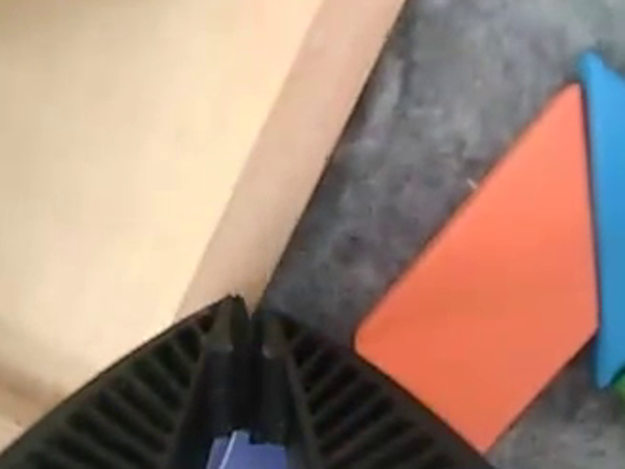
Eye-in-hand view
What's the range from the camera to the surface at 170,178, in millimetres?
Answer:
Depth: 129 millimetres.
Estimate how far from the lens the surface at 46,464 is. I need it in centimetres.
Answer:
The camera is 9.1 centimetres from the surface at 46,464.
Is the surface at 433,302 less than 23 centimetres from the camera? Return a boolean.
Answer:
True
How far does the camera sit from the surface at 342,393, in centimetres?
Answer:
That's 10.4 centimetres.
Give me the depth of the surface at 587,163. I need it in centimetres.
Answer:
Roughly 12.0 centimetres.
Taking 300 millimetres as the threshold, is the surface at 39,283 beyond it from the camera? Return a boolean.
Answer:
False
